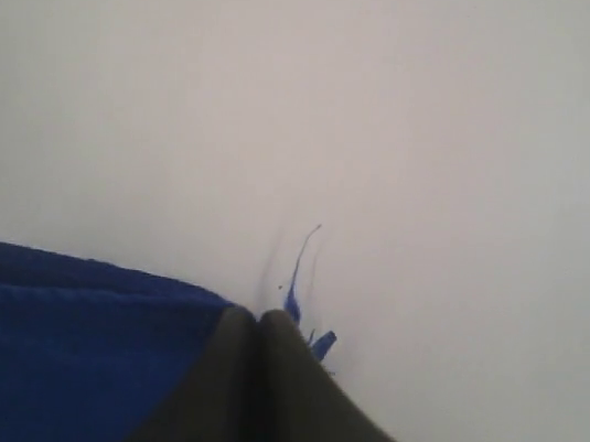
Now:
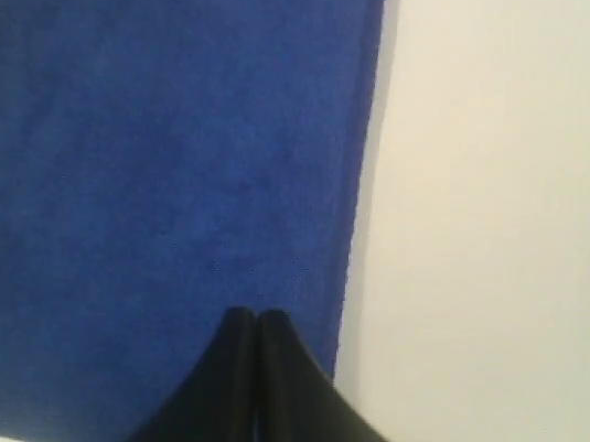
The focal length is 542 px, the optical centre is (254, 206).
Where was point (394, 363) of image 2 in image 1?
out of view
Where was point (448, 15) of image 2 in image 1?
out of view
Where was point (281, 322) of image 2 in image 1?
on the gripper
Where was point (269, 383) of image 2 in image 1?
on the gripper
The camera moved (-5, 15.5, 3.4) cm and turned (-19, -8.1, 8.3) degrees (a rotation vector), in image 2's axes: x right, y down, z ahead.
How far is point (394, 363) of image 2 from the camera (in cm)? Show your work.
Same point in image 1: out of view, so can't triangulate
Estimated depth ≈ 16.5 cm
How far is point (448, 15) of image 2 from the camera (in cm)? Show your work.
Same point in image 1: out of view, so can't triangulate
Estimated depth ≈ 15.5 cm
